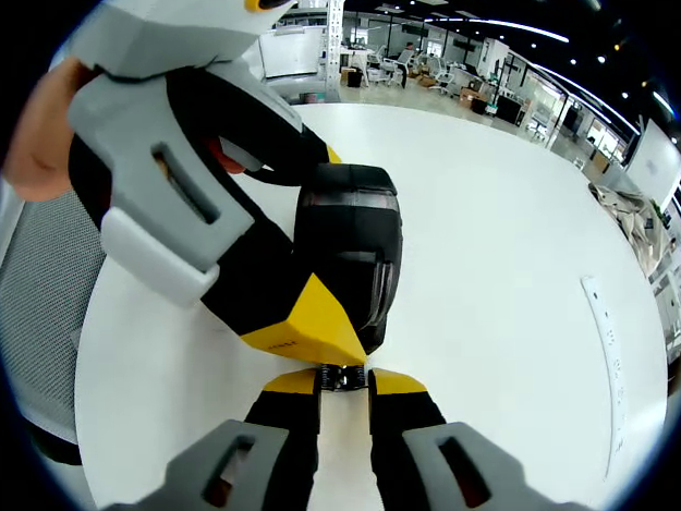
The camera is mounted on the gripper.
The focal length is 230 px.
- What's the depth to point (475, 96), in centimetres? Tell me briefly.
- 293.4cm.
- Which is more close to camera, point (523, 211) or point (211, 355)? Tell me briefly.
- Looks like point (211, 355).
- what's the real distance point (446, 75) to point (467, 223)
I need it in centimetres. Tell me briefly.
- Around 509.4cm, point to point.
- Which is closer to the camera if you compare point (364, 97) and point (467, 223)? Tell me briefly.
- Closer: point (467, 223)
